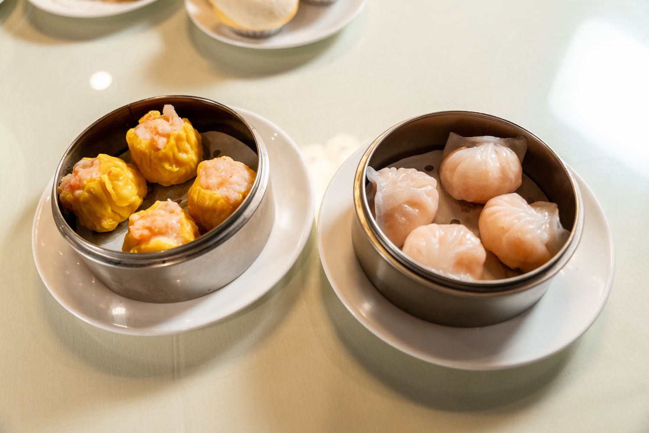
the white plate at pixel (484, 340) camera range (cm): 39
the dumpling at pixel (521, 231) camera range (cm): 40
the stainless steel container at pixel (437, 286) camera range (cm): 37
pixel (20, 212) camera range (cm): 51
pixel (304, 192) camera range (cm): 48
